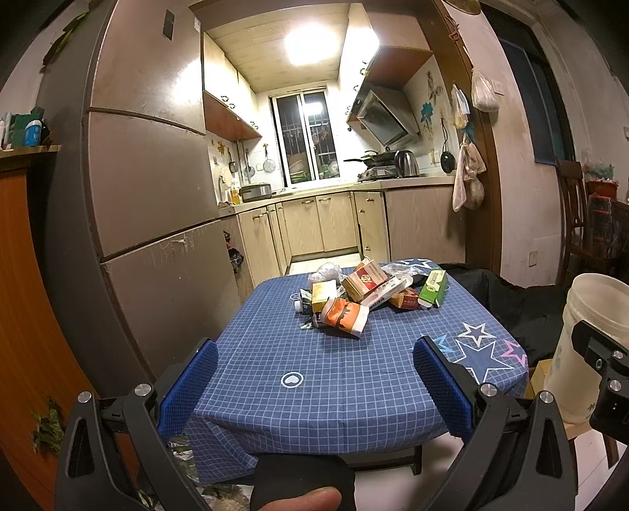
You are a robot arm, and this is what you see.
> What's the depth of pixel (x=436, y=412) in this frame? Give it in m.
About 0.241m from the camera.
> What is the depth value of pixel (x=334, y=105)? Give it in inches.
Close to 106.7in.
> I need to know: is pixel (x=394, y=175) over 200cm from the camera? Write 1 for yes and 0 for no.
0
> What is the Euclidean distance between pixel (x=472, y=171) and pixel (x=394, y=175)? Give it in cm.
69.3cm
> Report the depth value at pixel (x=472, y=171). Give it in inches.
Around 37.1in.
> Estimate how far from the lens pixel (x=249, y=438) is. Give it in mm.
Looks like 271mm.
